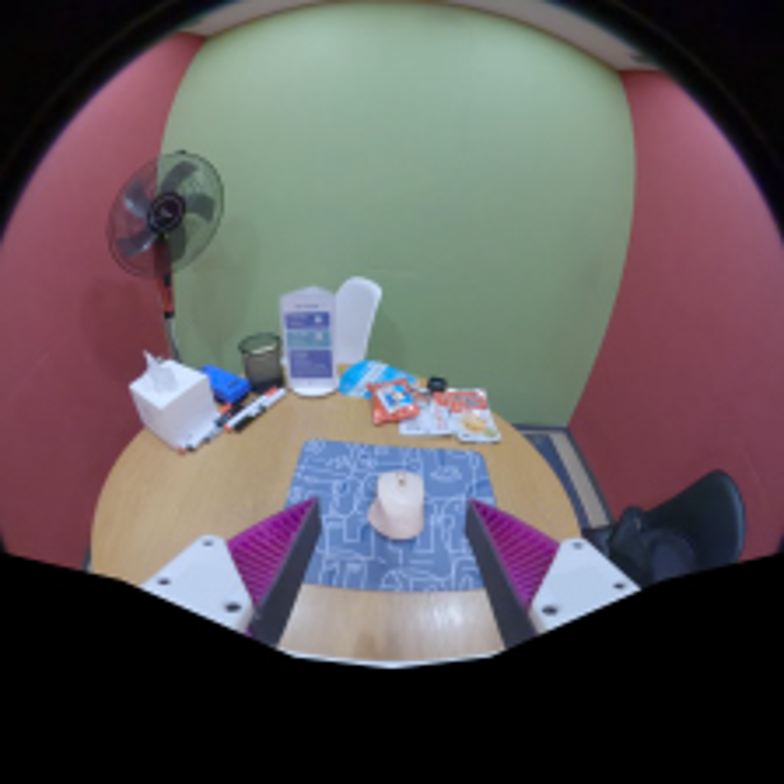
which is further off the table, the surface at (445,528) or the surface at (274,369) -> surface at (274,369)
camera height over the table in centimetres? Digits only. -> 35.8
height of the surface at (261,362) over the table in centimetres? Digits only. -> 6.5
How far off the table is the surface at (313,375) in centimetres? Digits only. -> 4.0
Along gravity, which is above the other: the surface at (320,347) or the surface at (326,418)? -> surface at (320,347)
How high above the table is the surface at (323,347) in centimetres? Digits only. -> 9.8
